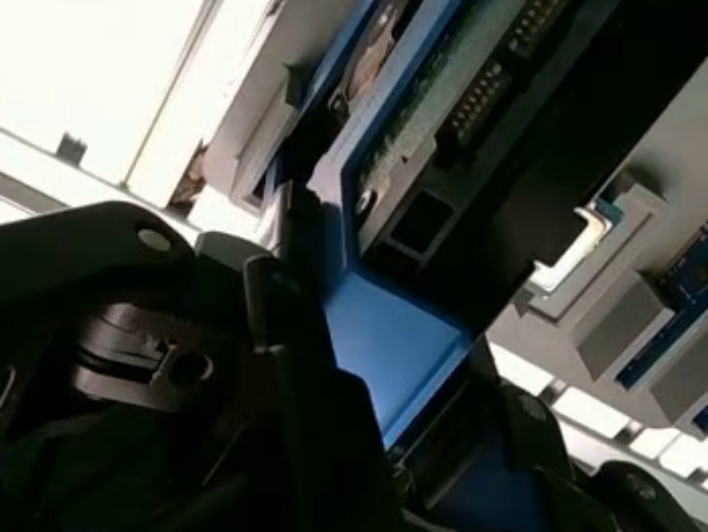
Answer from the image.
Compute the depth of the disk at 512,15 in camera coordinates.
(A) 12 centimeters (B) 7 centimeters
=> A
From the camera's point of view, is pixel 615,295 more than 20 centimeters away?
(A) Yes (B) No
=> A
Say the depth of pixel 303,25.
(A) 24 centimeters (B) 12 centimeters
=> A
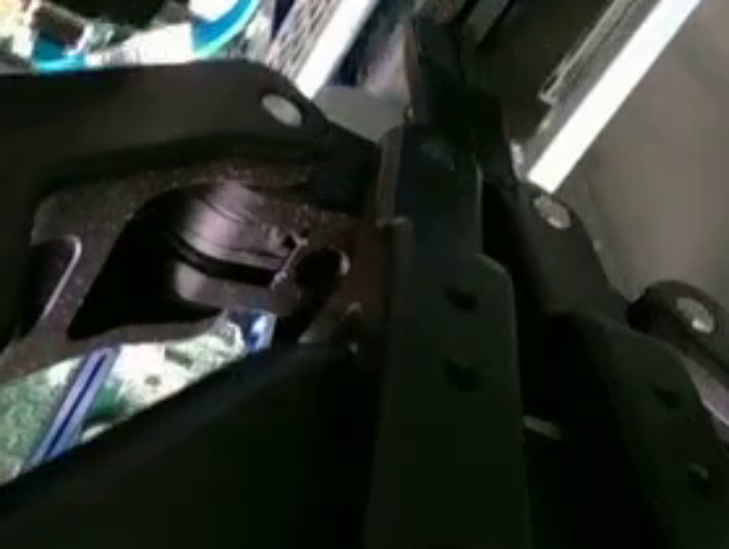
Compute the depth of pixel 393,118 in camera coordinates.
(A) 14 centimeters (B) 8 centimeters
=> A
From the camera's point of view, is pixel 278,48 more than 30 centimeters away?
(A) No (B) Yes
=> A
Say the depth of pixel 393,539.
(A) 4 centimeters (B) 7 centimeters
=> B
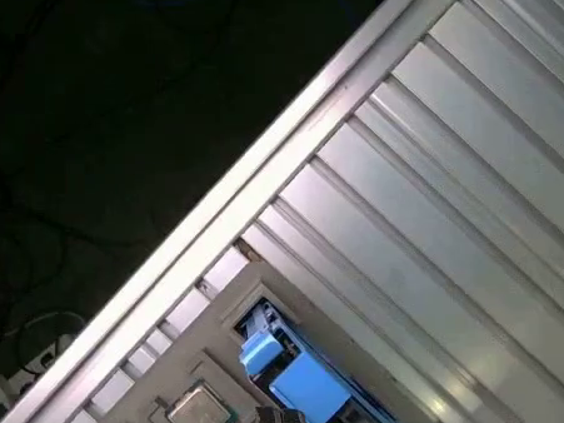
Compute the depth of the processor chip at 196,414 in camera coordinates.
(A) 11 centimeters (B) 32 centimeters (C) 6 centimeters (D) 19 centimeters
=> B
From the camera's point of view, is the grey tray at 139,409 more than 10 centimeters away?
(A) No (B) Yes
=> B
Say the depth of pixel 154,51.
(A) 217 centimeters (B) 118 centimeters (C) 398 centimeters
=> B
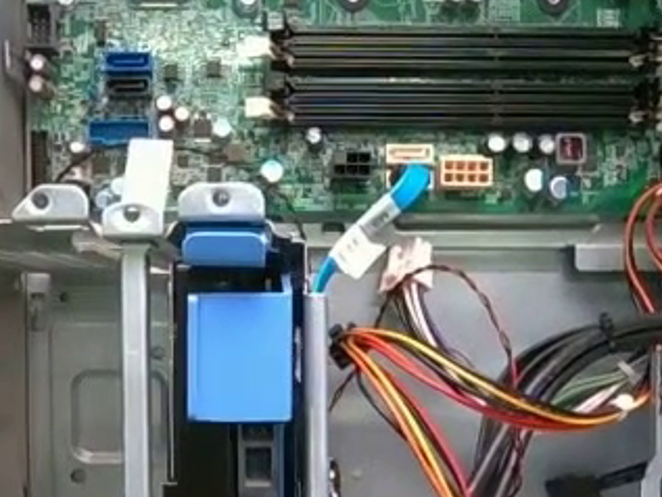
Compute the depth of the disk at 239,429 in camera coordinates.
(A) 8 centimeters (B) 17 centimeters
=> B
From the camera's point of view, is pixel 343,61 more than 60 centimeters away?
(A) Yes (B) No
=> B
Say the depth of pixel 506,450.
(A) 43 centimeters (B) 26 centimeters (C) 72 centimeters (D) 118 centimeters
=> B
